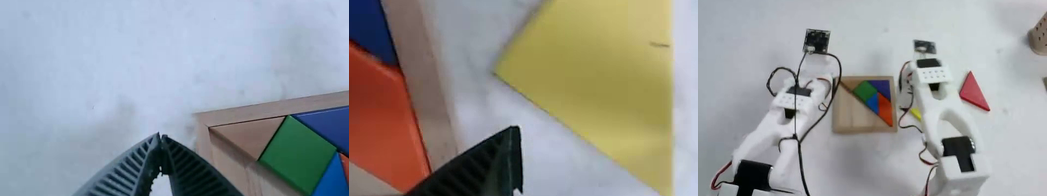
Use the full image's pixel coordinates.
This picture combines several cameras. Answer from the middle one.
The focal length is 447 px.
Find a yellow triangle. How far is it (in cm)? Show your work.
Pixel: (612, 68)
Edge pixels: (521, 29), (671, 29)
Size in the image = 671 - 521 = 150 px
Physical size ~ 3.9 cm
Depth = focal length * physical size / size in the image = 447 * 3.9 / 150 = 11.6 cm
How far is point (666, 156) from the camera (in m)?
0.13
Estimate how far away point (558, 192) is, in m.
0.15
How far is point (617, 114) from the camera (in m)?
0.13
